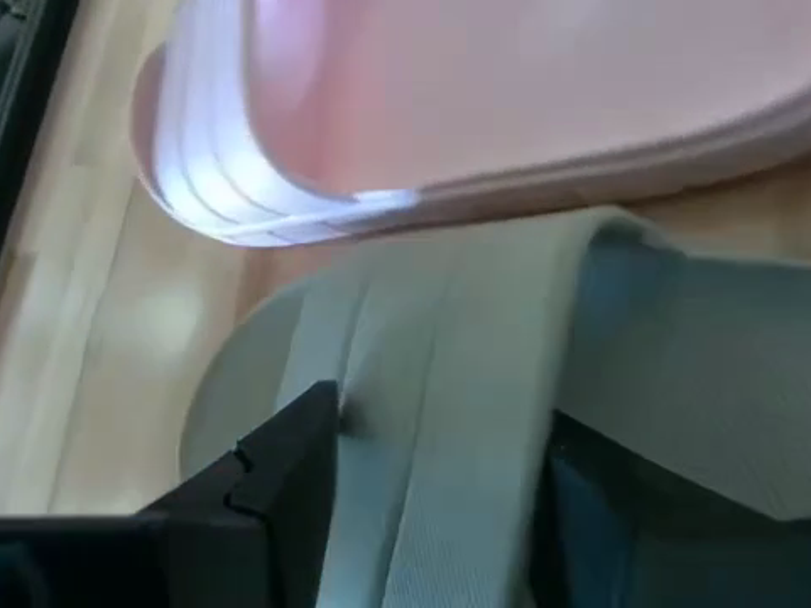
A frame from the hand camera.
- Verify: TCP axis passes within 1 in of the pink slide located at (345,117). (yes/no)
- no
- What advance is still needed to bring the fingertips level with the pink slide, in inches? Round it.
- 3 in
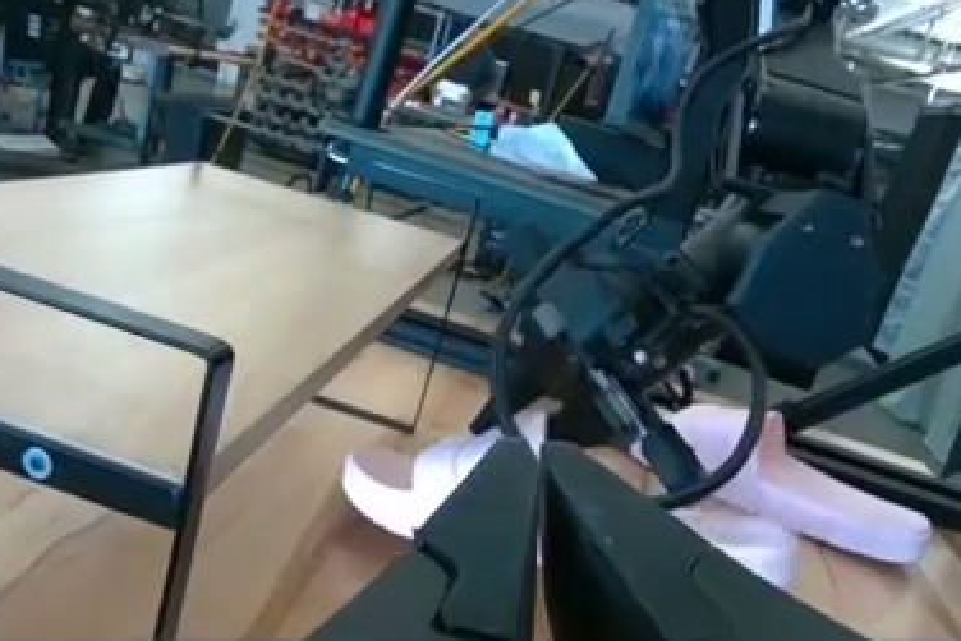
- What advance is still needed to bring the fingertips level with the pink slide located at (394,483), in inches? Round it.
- 10 in
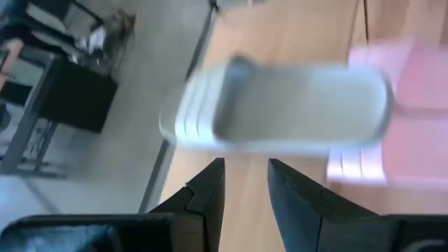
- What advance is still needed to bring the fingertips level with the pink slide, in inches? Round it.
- 6 in
